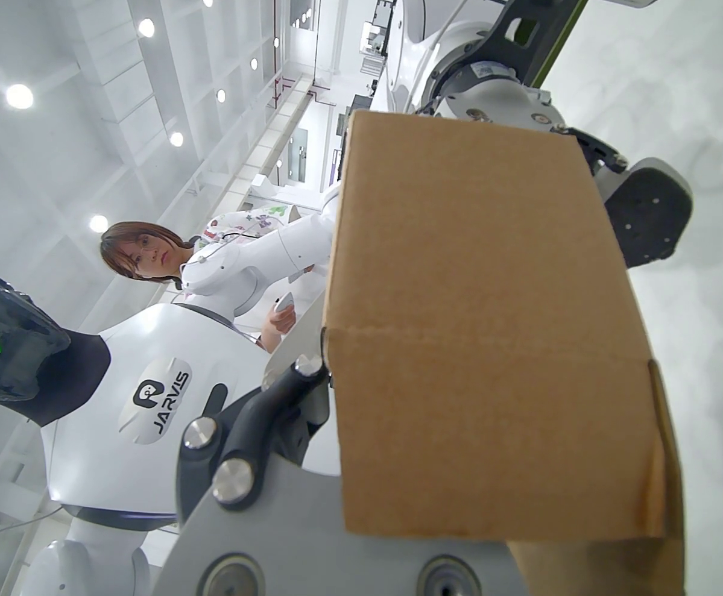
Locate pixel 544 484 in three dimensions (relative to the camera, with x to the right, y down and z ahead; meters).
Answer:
(0.035, 0.036, 0.054)

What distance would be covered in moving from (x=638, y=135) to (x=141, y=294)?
548.5 cm

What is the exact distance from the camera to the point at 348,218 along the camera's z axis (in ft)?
0.250

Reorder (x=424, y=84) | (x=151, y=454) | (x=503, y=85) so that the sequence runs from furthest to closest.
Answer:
(x=151, y=454) > (x=424, y=84) > (x=503, y=85)

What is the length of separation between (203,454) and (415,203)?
8.3 cm

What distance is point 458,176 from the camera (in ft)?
0.272

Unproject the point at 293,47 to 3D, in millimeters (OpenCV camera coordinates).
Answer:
(-1527, -5620, 5865)

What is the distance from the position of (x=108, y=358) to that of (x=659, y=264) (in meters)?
0.612

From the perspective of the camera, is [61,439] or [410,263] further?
[61,439]

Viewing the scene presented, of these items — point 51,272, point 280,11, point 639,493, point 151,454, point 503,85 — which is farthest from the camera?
point 280,11

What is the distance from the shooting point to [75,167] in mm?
3593

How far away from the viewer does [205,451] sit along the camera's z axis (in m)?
0.068

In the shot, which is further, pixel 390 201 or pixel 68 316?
pixel 68 316

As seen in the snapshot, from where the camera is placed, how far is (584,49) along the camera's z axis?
32.5 cm

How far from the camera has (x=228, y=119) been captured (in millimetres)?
5520

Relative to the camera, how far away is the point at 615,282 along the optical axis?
0.070 m

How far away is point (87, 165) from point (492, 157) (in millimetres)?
5728

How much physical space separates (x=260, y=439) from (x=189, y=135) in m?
6.487

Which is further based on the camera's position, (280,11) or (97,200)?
(280,11)

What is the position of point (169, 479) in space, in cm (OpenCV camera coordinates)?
(-22.4, 21.1, 32.3)

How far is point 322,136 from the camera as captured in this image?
19.113 feet

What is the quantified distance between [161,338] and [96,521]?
0.736 feet

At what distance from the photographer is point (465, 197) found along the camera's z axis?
80mm
